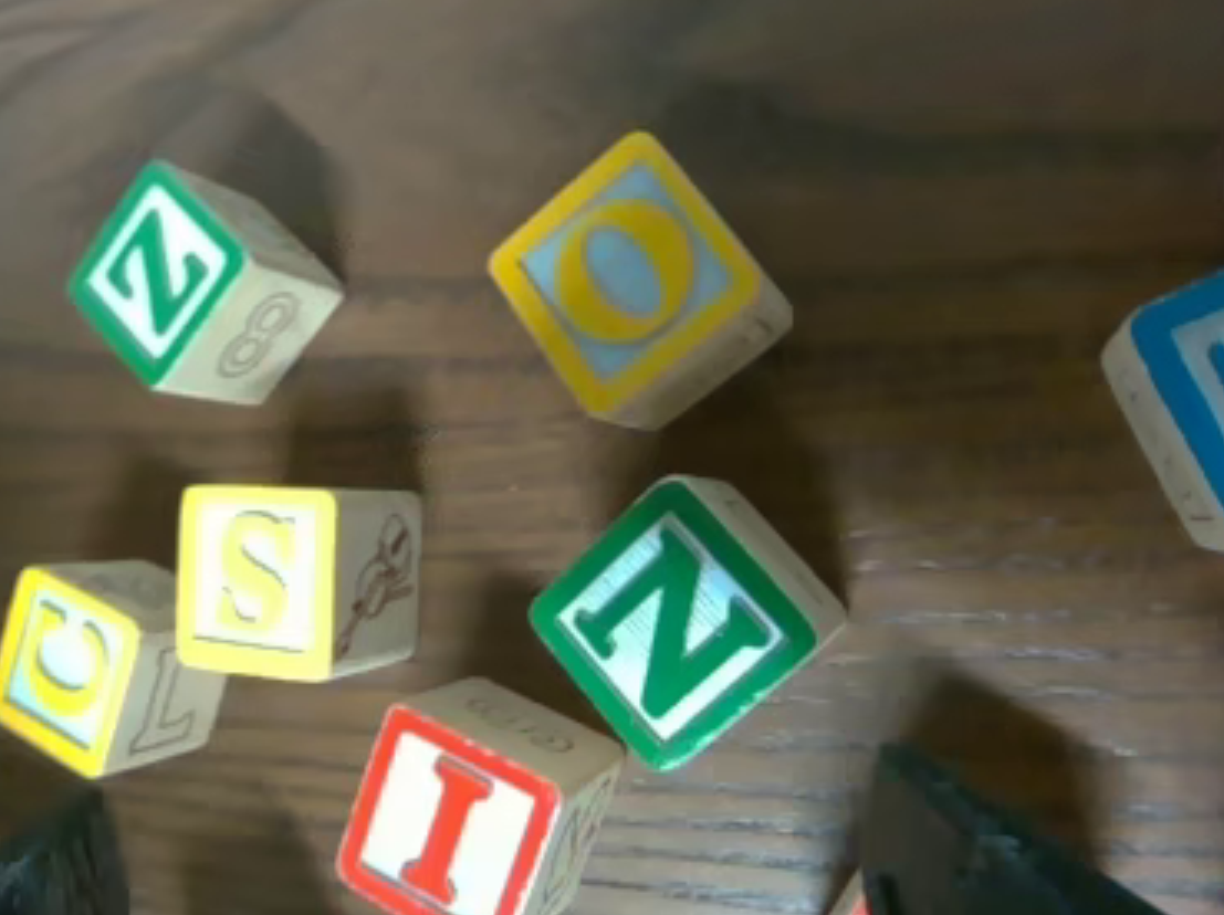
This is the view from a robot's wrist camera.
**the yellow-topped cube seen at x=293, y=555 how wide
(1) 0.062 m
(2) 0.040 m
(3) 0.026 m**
(2) 0.040 m

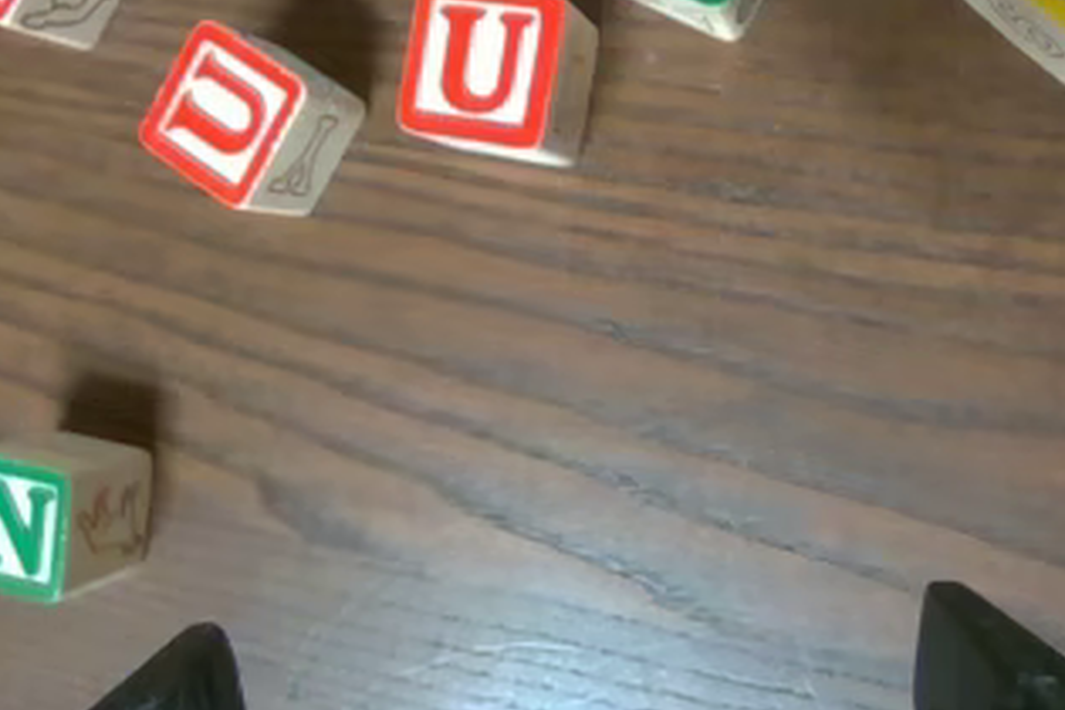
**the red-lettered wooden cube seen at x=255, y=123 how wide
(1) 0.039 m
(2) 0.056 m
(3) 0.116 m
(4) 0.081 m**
(1) 0.039 m

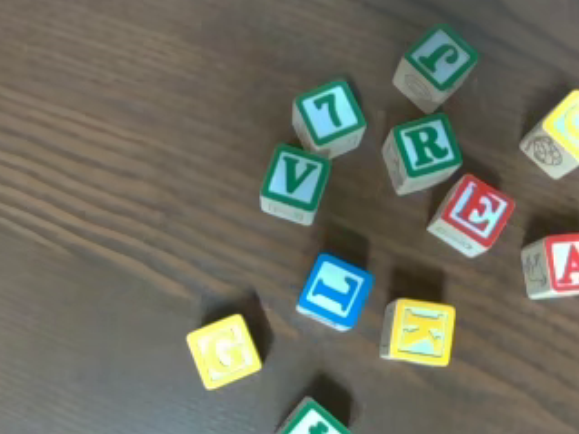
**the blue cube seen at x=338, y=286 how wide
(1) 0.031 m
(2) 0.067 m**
(1) 0.031 m

